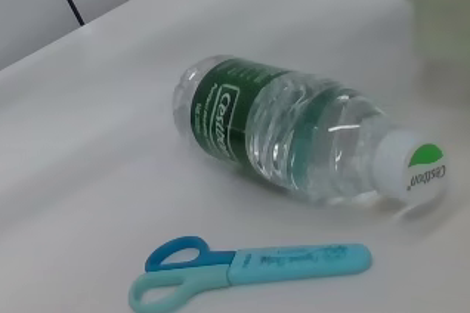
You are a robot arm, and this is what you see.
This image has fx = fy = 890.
width across the white cap = 3.4 cm
the bottle span across = 5.9 cm
the white cap depth from viewpoint = 38.9 cm
